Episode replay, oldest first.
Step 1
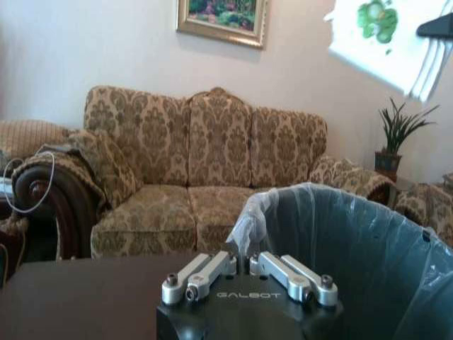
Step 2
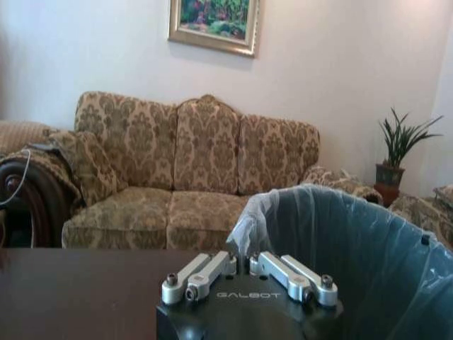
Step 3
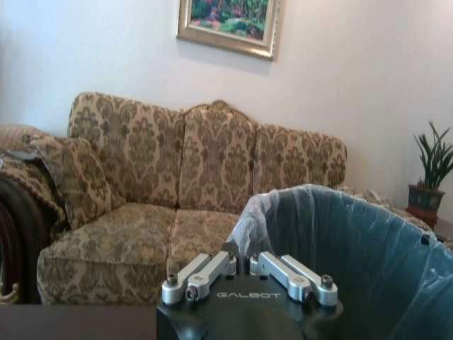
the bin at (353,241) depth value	0.26 meters
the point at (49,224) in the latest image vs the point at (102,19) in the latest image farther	The point at (102,19) in the latest image
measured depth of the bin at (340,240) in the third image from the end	0.27 meters
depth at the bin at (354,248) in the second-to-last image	0.26 meters
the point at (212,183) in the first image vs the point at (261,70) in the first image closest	The point at (212,183) in the first image
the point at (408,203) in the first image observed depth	1.50 meters
